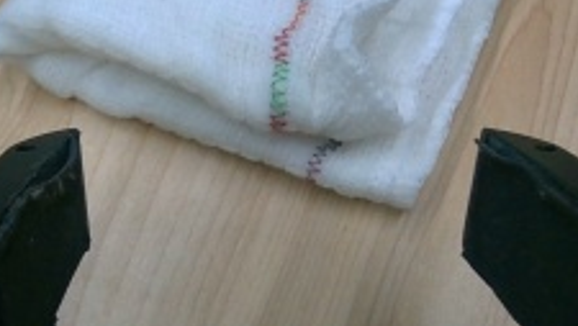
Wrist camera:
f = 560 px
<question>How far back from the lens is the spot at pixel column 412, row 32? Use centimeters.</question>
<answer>Around 15.2 centimeters.</answer>
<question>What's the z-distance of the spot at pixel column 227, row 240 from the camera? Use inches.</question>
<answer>About 6.0 inches from the camera.</answer>
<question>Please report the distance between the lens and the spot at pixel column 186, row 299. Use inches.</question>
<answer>The camera is 5.7 inches from the spot at pixel column 186, row 299.</answer>
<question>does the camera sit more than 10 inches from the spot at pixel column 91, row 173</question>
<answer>Nope</answer>
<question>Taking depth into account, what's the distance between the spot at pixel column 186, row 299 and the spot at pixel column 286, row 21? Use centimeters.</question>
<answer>Approximately 7.7 centimeters.</answer>
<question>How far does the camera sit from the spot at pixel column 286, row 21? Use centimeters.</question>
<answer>The depth is 14.4 centimeters.</answer>
